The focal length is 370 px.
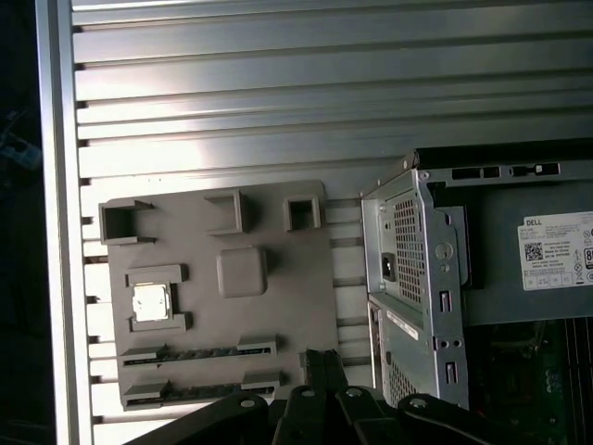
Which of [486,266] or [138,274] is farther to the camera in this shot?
[138,274]

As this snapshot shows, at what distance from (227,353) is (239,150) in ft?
0.653

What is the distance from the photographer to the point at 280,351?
0.359m

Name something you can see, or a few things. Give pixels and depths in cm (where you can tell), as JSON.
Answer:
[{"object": "cpu", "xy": [151, 302], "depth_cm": 34.8}, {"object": "fixture plate", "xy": [288, 297], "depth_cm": 36.1}, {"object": "computer case", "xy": [421, 269]}]

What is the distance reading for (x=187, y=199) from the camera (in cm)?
36.3

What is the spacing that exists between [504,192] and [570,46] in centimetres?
28.4

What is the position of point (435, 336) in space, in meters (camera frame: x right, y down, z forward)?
(0.075, 0.057, 0.194)

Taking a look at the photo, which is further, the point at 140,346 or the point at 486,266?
the point at 140,346

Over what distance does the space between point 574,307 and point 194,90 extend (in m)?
0.364

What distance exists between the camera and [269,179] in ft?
1.217

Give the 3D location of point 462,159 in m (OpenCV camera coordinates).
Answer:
(0.093, -0.038, 0.202)

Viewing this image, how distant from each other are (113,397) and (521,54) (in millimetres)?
542

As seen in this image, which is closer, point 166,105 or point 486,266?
point 486,266

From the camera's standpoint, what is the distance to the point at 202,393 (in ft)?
1.126

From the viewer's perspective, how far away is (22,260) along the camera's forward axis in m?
1.185

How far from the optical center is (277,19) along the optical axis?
1.235ft

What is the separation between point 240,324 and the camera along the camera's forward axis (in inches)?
14.16

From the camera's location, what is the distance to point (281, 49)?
14.79 inches
